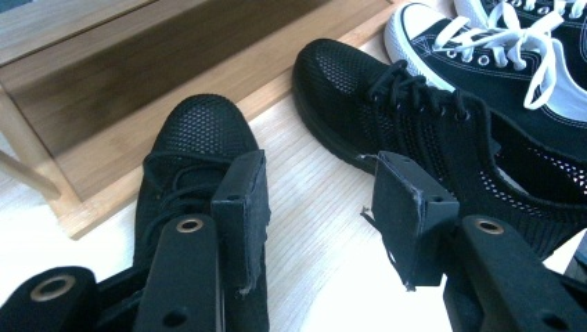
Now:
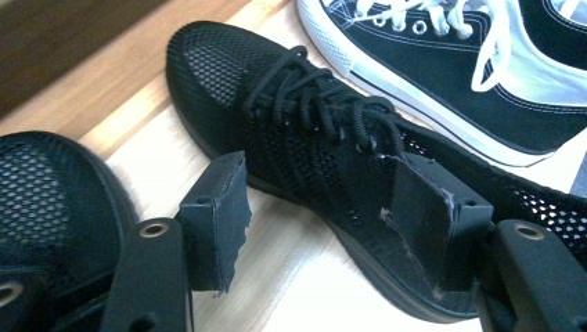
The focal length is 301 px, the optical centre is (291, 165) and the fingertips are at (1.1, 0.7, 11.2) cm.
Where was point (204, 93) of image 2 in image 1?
[330, 85]
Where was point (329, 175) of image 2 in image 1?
[428, 139]
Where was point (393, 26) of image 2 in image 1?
[462, 58]
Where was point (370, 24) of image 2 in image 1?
[444, 55]
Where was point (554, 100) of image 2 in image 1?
out of view
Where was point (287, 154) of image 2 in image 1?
[395, 126]
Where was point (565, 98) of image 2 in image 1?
out of view
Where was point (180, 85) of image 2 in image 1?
[310, 78]
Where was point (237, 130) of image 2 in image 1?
[352, 111]
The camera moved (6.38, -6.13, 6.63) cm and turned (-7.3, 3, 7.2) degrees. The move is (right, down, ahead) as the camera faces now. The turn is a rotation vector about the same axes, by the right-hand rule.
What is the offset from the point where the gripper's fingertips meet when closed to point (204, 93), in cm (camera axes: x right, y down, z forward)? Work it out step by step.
Match in image 1: (330, 85)
Lens distortion: small
Corrected for the turn = (330, 85) rotated by (7.3, -3, -7.2) degrees = (302, 39)
Disparity in x = 302 − 204 = 98 px
Pixels from centre = 302 − 291 = 11 px
Depth = (focal length × move right − pixels from centre × move ahead) ÷ disparity = (301 × 6.38 − 11 × 6.63) ÷ 98 = (1920.38 − 72.93) ÷ 98 = 1847.45 ÷ 98 = 18.9 cm
Right of the camera = (x − centre x) × depth ÷ focal length = (204 − 291) × 18.9 ÷ 301 = -5.5 cm
Down from the camera = (y − centre y) × depth ÷ focal length = (93 − 165) × 18.9 ÷ 301 = -4.5 cm
Offset = (right, down, depth) − fingertips = (-5.5, -4.5, 18.9) − (1.1, 0.7, 11.2) = (-6.6, -5.2, 7.7) cm
Would closing now pinch that exact spot? no
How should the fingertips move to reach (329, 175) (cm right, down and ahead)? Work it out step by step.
Match in image 1: (428, 139)
Lens distortion: small
Corrected for the turn = (428, 139) rotated by (7.3, -3, -7.2) degrees = (406, 85)
Disparity in y = 85 − 175 = -90 px
Pixels from centre = 85 − 165 = -80 px
Depth = (focal length × move down − pixels from centre × move ahead) ÷ disparity = (301 × (-6.13) − (-80) × 6.63) ÷ (-90) = (-1845.13 − (-530.4)) ÷ (-90) = -1314.73 ÷ (-90) = 14.6 cm
Right of the camera = (x − centre x) × depth ÷ focal length = (329 − 291) × 14.6 ÷ 301 = 1.8 cm
Down from the camera = (y − centre y) × depth ÷ focal length = (175 − 165) × 14.6 ÷ 301 = 0.5 cm
Offset = (right, down, depth) − fingertips = (1.8, 0.5, 14.6) − (1.1, 0.7, 11.2) = (0.7, -0.2, 3.4) cm
Would closing now pinch that exact spot? no
